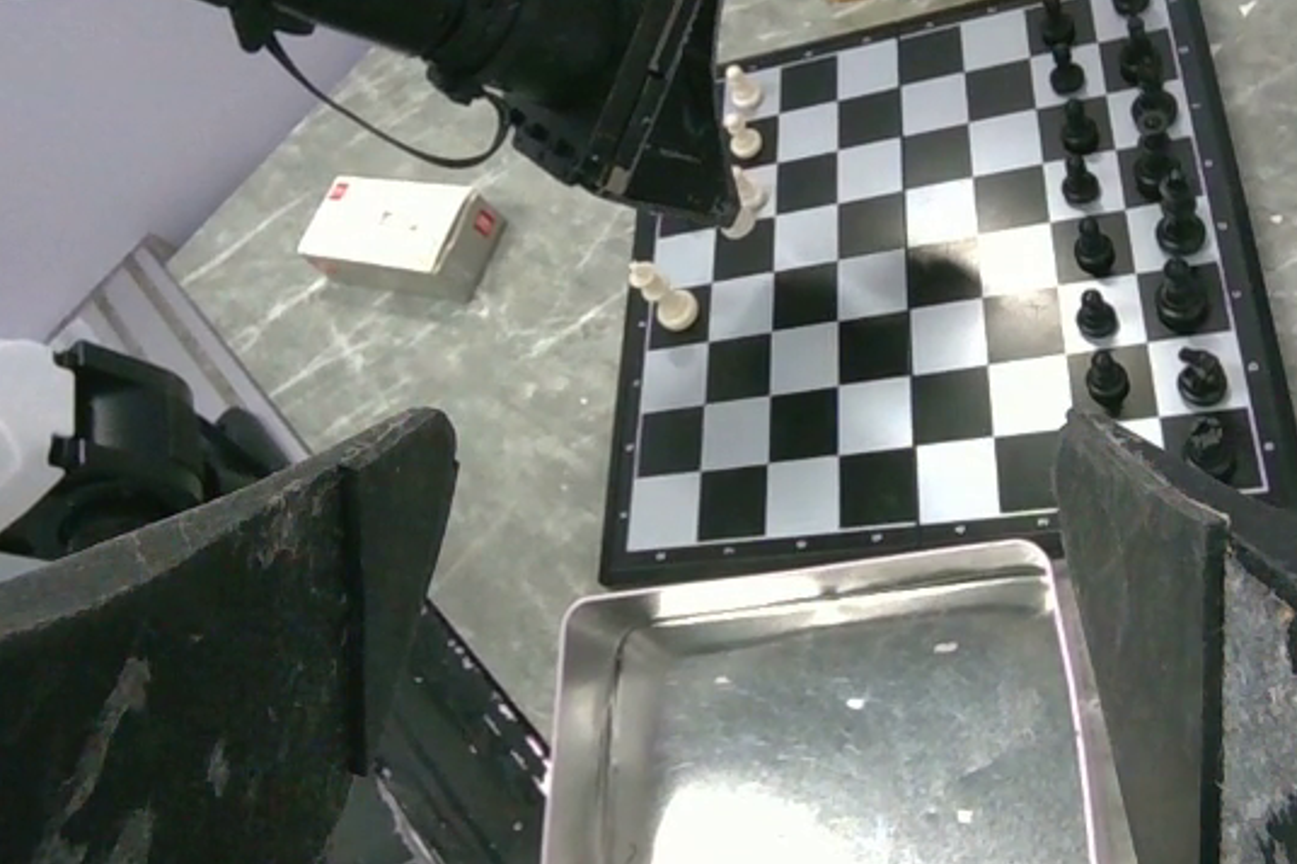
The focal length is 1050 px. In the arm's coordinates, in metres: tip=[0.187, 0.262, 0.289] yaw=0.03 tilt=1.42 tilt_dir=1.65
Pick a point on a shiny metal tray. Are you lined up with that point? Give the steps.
Shiny metal tray: pixel (819, 734)
Where the gripper would land if lowered straight down: (1046, 740)
Offset right in the picture: about -0.086 m
Offset up in the picture: about 0.008 m
Picture right, in the arm's axes = (cos(yaw), sin(yaw)) = (cos(0.03), sin(0.03)) = (1.000, 0.030)
Picture up, in the arm's axes = (-sin(yaw), cos(yaw)) = (-0.030, 1.000)
Move = offset right * picture right + offset up * picture up = -0.086 * (1.000, 0.030) + 0.008 * (-0.030, 1.000) = (-0.086, 0.005) m
Goal = tip + move = (0.187, 0.262) + (-0.086, 0.005) = (0.101, 0.267) m
Length of the move = sqrt((-0.086)^2 + 0.005^2) = 0.086 m
Lined up (within 0.02 m)? 0.086 >= 0.02, so no
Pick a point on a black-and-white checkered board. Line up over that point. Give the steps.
Black-and-white checkered board: pixel (838, 419)
Where the gripper would land if lowered straight down: (1046, 740)
Offset right in the picture: about -0.069 m
Offset up in the picture: about 0.129 m
Picture right, in the arm's axes = (cos(yaw), sin(yaw)) = (cos(0.03), sin(0.03)) = (1.000, 0.030)
Picture up, in the arm's axes = (-sin(yaw), cos(yaw)) = (-0.030, 1.000)
Move = offset right * picture right + offset up * picture up = -0.069 * (1.000, 0.030) + 0.129 * (-0.030, 1.000) = (-0.073, 0.127) m
Goal = tip + move = (0.187, 0.262) + (-0.073, 0.127) = (0.114, 0.389) m
Length of the move = sqrt((-0.073)^2 + 0.127^2) = 0.146 m
Lined up already (within 0.02 m)? 0.146 >= 0.02, so no
